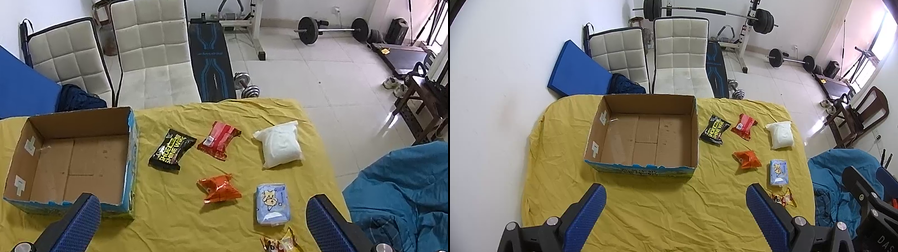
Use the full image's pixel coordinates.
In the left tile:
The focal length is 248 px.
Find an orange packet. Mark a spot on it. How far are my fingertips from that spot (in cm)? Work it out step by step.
Where the fingertips would meet: pixel (204, 193), depth: about 12.9 cm
Orange packet: pixel (218, 189), depth: about 54.7 cm
Forward = object depth - fingertip depth = 54.7 - 12.9 = 41.8 cm
Right of the fingertips: about 3.7 cm
Down from the fingertips: about 10.7 cm
Distance = sqrt(forward^2 + right^2 + down^2) = sqrt(41.8^2 + 3.7^2 + 10.7^2) = 43.3 cm
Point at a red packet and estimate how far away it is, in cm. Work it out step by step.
Pixel: (218, 139)
Edge pixels: (210, 155), (228, 124)
Span in the image = sqrt((228 - 210)^2 + (155 - 124)^2) = 36 px
Real span: about 10.1 cm
Depth = focal length * real span / span in the image = 248 * 10.1 / 36 = 69.6 cm
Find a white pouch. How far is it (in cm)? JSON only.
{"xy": [279, 146], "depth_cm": 61.0}
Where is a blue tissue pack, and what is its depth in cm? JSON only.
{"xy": [272, 205], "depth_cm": 53.0}
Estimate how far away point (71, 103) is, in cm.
108.5
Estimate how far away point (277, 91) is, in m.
1.873
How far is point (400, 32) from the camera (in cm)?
225.8
